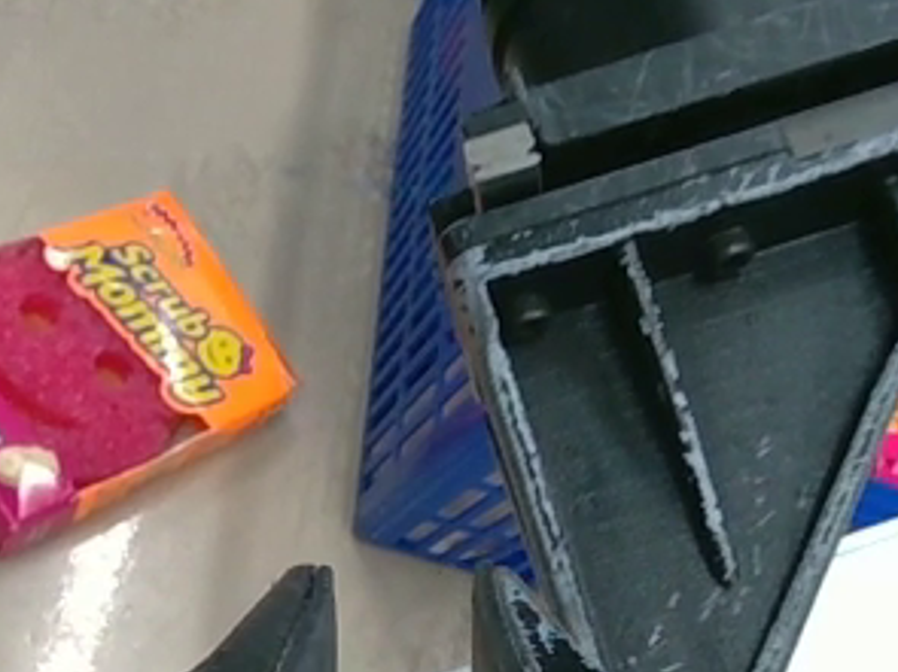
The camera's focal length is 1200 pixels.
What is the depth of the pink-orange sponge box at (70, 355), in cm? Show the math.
True span: about 10.6 cm
Endpoints: (11, 244), (138, 483)
Apparent span = sqrt((138 - 11)^2 + (483 - 244)^2) = 271 px
Distance from the camera = focal length * true span / apparent span = 1200 * 10.6 / 271 = 46.9 cm
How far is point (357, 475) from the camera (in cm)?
54.4
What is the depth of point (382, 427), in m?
0.526
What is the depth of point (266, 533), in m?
0.511
